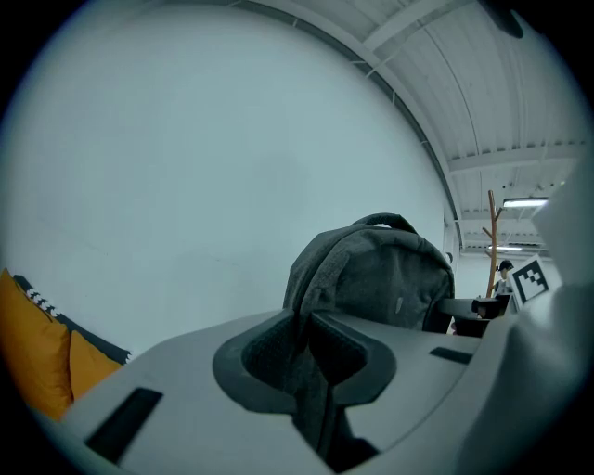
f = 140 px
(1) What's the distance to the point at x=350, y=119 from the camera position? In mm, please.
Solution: 601
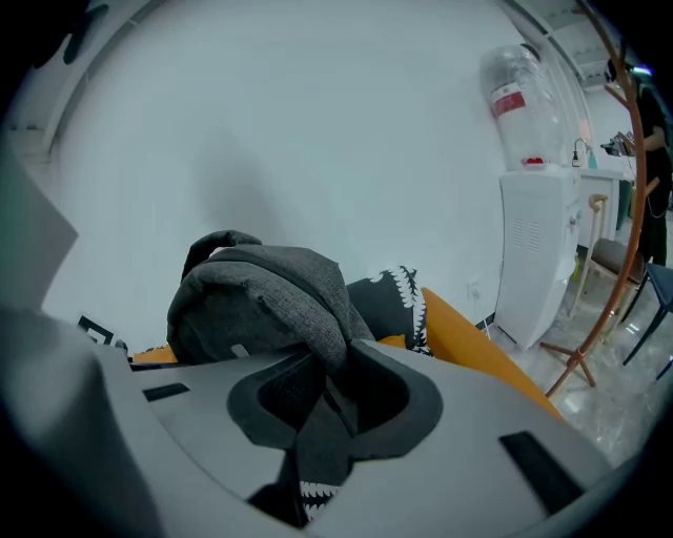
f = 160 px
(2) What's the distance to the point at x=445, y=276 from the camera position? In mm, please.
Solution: 550
